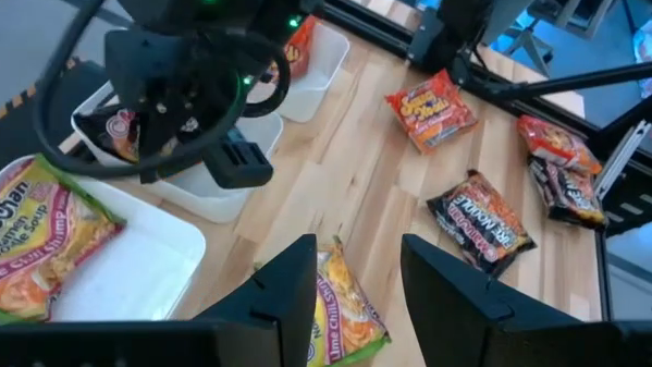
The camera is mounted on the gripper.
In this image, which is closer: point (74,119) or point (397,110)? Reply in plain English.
It's point (74,119).
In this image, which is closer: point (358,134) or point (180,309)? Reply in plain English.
It's point (180,309).
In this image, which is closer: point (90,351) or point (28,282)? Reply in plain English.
It's point (90,351).
